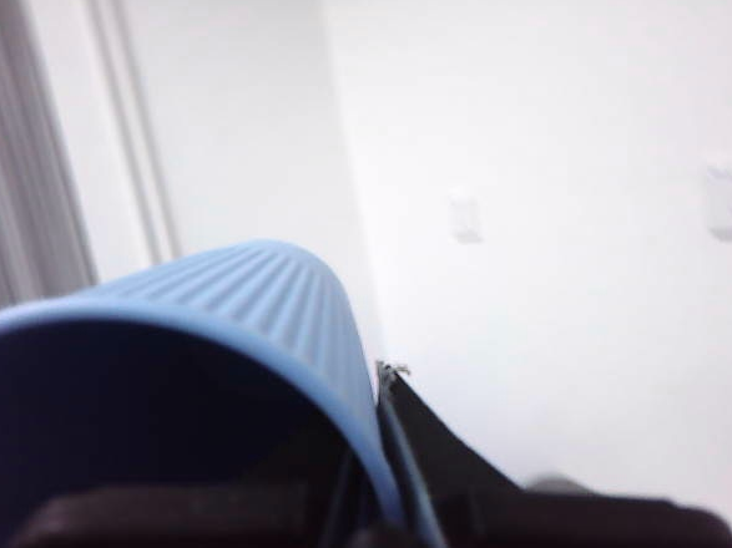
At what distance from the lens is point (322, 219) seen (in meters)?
1.372

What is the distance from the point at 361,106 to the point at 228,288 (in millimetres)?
1326

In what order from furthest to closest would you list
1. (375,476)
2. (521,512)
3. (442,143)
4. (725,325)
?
(442,143), (725,325), (375,476), (521,512)

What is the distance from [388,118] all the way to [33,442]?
1230mm

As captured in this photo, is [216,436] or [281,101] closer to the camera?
[216,436]

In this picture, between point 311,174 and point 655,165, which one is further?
point 311,174

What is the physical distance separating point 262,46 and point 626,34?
0.775m

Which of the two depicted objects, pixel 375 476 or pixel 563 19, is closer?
pixel 375 476

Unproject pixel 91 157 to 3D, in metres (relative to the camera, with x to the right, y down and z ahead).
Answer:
(-0.616, -0.263, 1.284)

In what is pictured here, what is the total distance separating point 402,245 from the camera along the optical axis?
1.336m

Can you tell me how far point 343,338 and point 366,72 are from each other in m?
1.296

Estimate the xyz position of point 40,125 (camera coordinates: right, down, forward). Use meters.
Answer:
(-0.740, -0.340, 1.300)

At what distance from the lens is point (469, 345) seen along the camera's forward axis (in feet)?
3.935

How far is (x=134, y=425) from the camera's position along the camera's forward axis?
155 millimetres

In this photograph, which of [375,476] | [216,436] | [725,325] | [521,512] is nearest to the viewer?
[521,512]

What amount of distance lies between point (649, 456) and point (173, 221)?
107.9 centimetres

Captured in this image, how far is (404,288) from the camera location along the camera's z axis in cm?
136.2

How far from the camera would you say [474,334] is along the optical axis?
118.0 centimetres

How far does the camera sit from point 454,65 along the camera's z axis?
42.55 inches

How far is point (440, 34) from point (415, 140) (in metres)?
0.219

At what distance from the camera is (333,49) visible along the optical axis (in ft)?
4.581

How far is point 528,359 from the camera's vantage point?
3.496ft

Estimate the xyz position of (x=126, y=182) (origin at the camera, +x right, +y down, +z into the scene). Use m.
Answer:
(-0.526, -0.202, 1.252)
